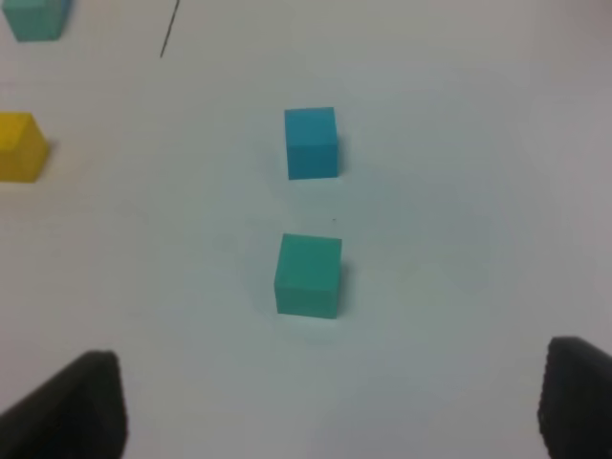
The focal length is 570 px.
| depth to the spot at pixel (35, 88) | 54.9 cm. |
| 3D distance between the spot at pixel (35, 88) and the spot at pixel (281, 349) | 36.4 cm. |
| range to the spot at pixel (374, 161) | 47.7 cm. |
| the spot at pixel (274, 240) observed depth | 42.9 cm. |
